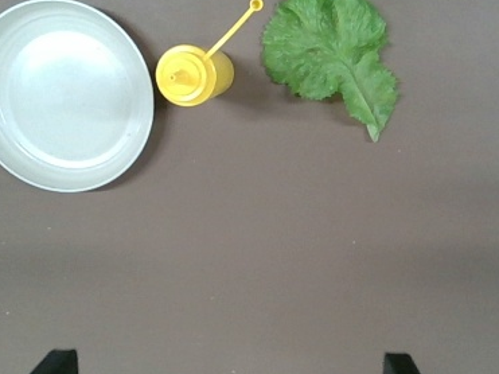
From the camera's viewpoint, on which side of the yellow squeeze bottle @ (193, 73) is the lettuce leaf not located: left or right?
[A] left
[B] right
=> A
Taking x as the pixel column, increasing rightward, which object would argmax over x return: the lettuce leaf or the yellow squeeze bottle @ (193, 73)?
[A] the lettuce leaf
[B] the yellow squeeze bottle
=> A
